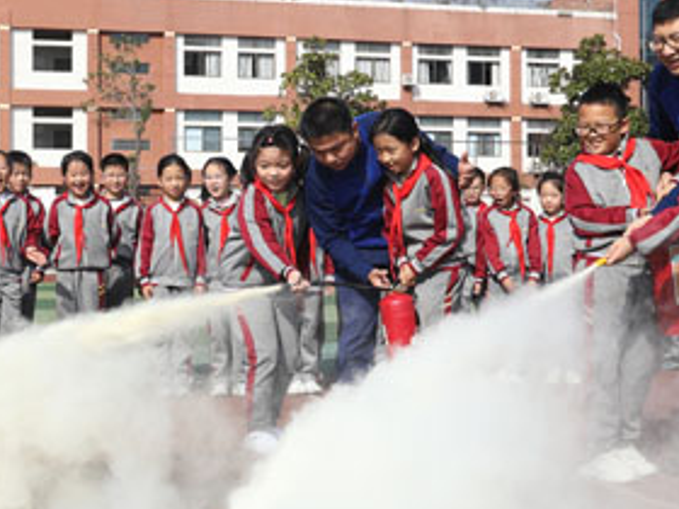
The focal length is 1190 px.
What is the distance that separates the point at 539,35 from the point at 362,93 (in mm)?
14043

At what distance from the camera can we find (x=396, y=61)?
56.0 meters

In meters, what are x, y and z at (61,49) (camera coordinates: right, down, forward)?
(-12.26, -9.09, 51.61)

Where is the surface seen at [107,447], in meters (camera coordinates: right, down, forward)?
(-1.07, 0.90, 5.46)

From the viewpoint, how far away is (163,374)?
21.1 ft

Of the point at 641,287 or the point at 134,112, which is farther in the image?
the point at 134,112

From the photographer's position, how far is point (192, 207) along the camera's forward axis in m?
10.7

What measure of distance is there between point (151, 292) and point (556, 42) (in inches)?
2000

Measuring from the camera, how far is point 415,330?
6.67 m

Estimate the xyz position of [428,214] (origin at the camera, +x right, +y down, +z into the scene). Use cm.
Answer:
(46, -22, 662)

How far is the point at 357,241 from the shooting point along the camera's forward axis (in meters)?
6.59

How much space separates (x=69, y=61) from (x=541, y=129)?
22.7m

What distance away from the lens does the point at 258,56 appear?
5421 cm

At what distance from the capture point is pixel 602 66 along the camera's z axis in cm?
4822

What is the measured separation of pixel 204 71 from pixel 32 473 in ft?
163

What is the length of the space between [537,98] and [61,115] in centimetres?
2252

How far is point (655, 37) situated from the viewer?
6.43 metres

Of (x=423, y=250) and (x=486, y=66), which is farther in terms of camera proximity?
(x=486, y=66)

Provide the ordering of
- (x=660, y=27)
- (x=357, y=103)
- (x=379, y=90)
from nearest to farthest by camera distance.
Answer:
(x=660, y=27), (x=357, y=103), (x=379, y=90)

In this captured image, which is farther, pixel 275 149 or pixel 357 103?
pixel 357 103

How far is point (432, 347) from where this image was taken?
5044 mm

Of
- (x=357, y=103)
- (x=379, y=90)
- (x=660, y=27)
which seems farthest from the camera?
(x=379, y=90)

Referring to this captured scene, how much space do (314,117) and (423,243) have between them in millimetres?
1034
